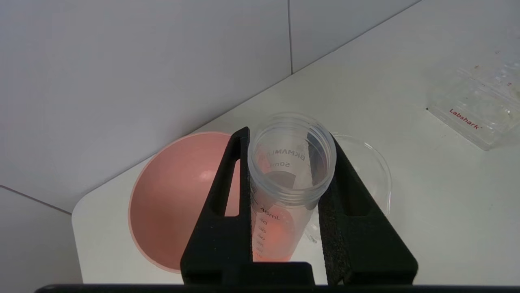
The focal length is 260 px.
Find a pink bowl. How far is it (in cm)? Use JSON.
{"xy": [174, 181], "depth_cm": 31.9}
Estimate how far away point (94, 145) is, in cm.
32.3
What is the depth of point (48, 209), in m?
0.352
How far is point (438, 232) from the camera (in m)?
0.284
